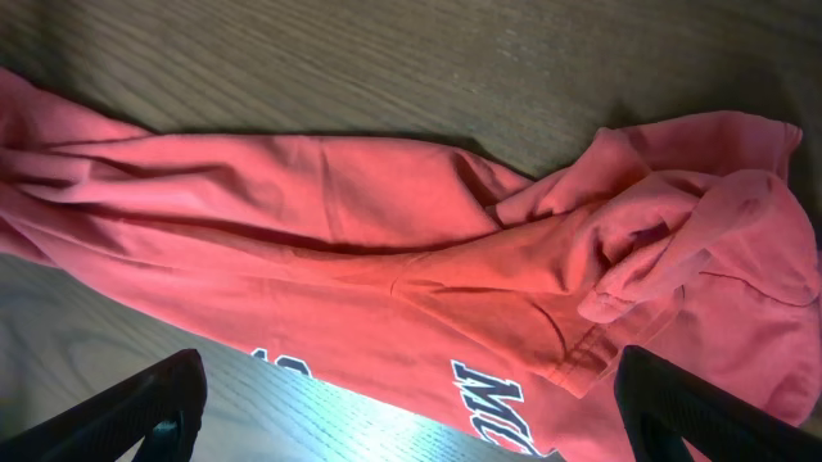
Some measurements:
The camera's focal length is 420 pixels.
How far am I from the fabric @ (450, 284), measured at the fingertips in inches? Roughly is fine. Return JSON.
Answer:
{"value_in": 6}
